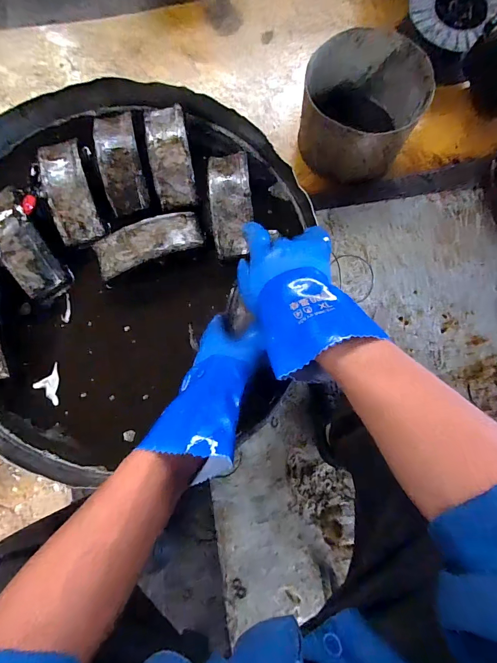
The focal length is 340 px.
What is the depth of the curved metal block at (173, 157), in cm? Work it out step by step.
Edge pixels: (161, 109), (178, 209)
Actual size ≈ 15.2 cm
Size in the image = √((178 - 161)² + (209 - 109)²) = 101 px
Depth = focal length × actual size / size in the image = 340 × 15.2 / 101 = 51.2 cm
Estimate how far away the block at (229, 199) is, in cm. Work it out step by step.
Edge pixels: (225, 155), (236, 257)
Actual size ≈ 14.9 cm
Size in the image = √((236 - 225)² + (257 - 155)²) = 103 px
Depth = focal length × actual size / size in the image = 340 × 14.9 / 103 = 49.2 cm
